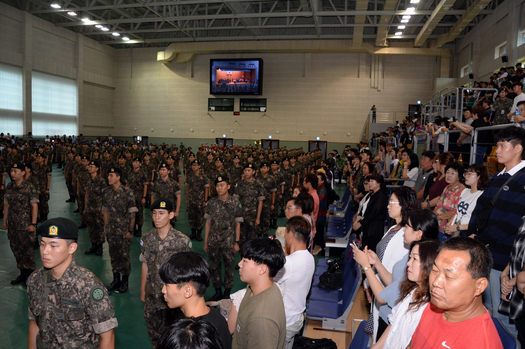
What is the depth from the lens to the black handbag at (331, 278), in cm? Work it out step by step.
Edge pixels: (319, 279), (342, 279)
Actual size across the view ~ 28.3 cm
Size in the image = 342 - 319 = 23 px
Focal length ~ 350 px
Depth = focal length * actual size / size in the image = 350 * 28.3 / 23 = 430.7 cm
